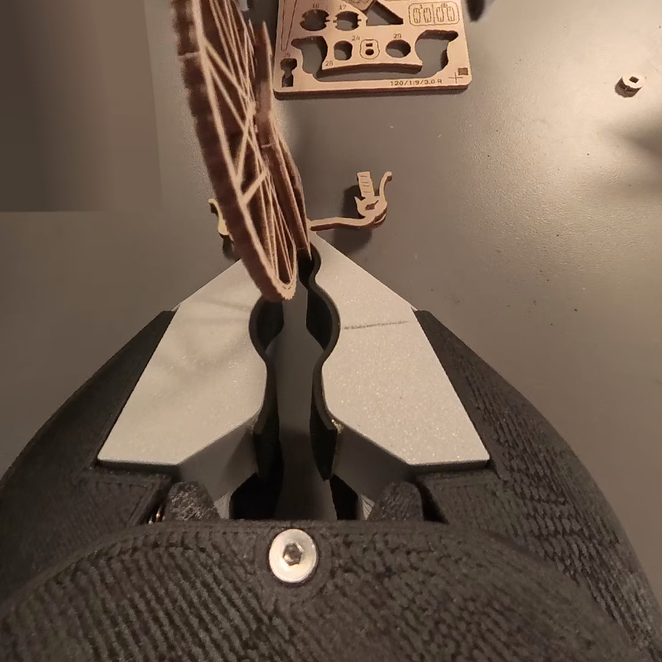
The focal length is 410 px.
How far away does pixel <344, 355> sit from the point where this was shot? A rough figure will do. I'd say 9 centimetres.
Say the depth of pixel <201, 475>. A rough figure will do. That's 7 centimetres.
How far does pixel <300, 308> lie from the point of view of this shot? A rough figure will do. Close to 16 centimetres.
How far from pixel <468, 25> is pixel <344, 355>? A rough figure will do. Around 19 centimetres.
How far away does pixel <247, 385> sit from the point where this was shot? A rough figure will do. Somewhere near 8 centimetres.
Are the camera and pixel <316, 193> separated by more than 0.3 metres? No
